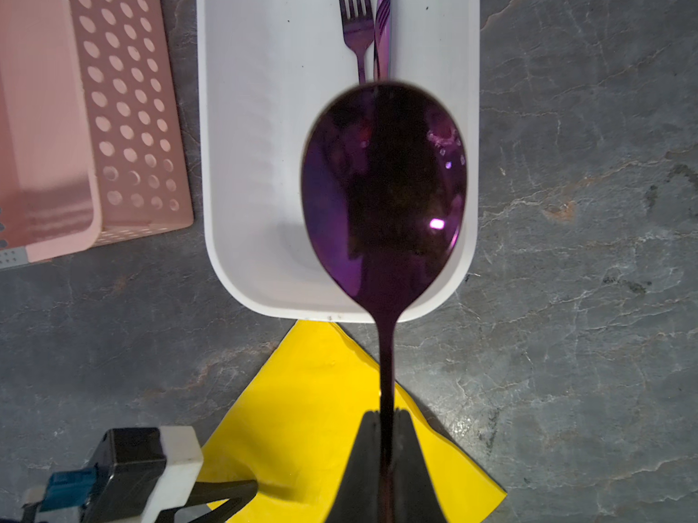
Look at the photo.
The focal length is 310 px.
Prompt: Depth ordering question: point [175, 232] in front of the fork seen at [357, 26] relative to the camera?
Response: nope

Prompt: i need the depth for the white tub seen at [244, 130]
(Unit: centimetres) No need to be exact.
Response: approximately 22 cm

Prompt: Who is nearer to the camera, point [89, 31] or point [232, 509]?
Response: point [89, 31]

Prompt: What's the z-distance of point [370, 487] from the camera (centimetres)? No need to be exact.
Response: approximately 6 cm

